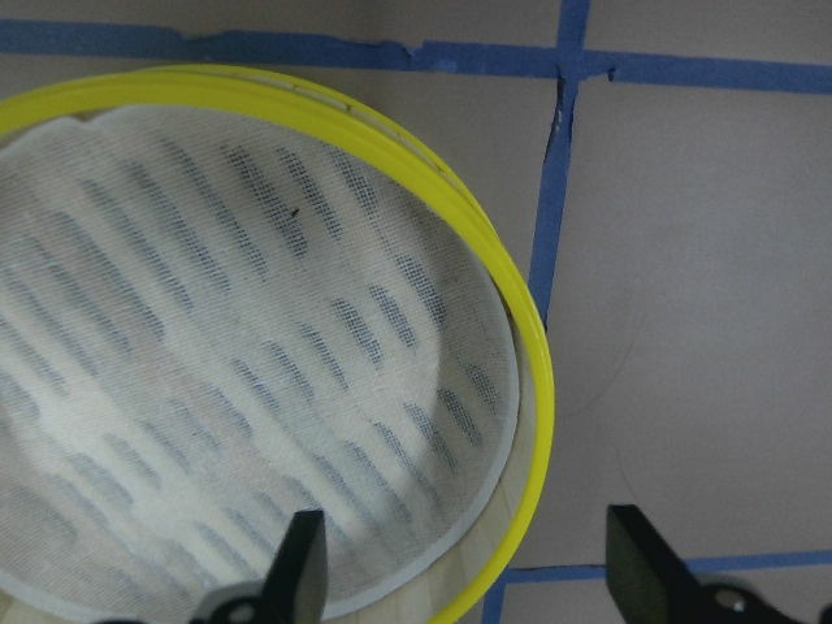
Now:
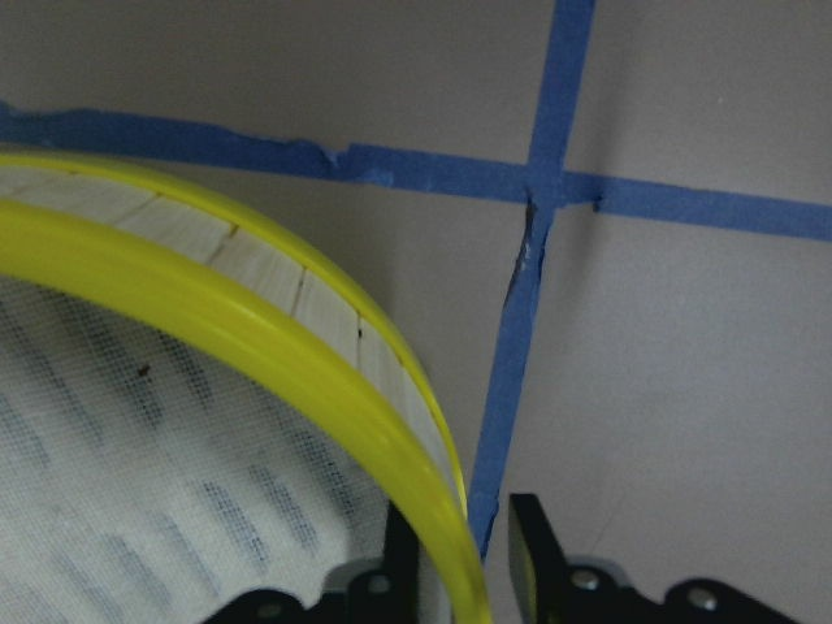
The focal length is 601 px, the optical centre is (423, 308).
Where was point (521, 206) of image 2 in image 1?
[553, 80]
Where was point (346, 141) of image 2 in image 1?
[421, 38]
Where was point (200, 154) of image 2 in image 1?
[316, 58]
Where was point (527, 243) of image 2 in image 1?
[559, 110]
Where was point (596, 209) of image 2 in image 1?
[610, 79]
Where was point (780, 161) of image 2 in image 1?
[752, 30]
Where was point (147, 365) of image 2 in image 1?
[297, 208]
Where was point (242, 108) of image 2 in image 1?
[344, 20]
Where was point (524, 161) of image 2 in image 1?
[554, 45]
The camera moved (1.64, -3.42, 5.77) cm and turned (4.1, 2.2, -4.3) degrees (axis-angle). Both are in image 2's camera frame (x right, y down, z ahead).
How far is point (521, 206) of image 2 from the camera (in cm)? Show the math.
In image 1: (553, 80)
Lens distortion: small
Without the rotation = (553, 80) rotated by (-4.1, -2.2, 4.3) degrees = (541, 139)
Shift in y = 139 − 206 = -67 px
Pixels from centre = 139 − 308 = -169 px
Depth = (focal length × move down − pixels from centre × move ahead) ÷ shift = (601 × (-3.42) − (-169) × 5.77) ÷ (-67) = (-2055.42 − (-975.13)) ÷ (-67) = -1080.29 ÷ (-67) = 16.1 cm
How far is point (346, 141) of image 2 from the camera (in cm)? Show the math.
In image 1: (421, 38)
Lens distortion: small
Without the rotation = (421, 38) rotated by (-4.1, -2.2, 4.3) degrees = (416, 88)
Shift in x = 416 − 346 = 70 px
Pixels from centre = 416 − 423 = -7 px
Depth = (focal length × move right − pixels from centre × move ahead) ÷ shift = (601 × 1.64 − (-7) × 5.77) ÷ 70 = (985.64 − (-40.39)) ÷ 70 = 1026.03 ÷ 70 = 14.7 cm
